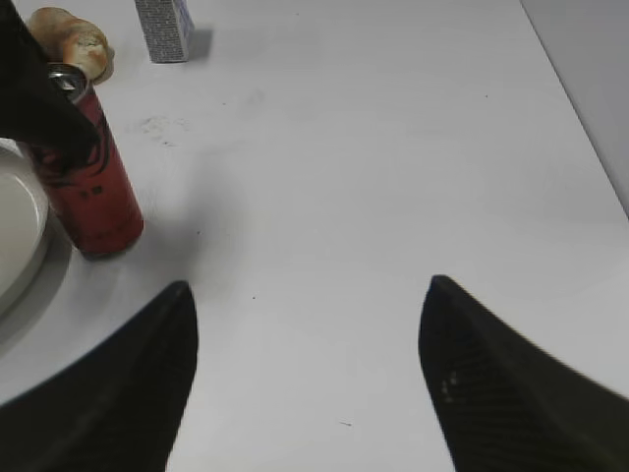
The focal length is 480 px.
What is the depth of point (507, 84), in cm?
50.0
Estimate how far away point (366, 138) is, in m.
0.463
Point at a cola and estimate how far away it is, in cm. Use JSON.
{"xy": [89, 188], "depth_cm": 33.5}
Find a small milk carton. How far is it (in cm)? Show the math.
Location: (164, 28)
Opposite edges: (142, 31), (193, 31)
Apparent size = 193 − 142 = 51 px
Actual size ≈ 5.9 cm
Depth = focal length × actual size / apparent size = 480 × 5.9 / 51 = 55.5 cm
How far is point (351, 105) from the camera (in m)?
0.494
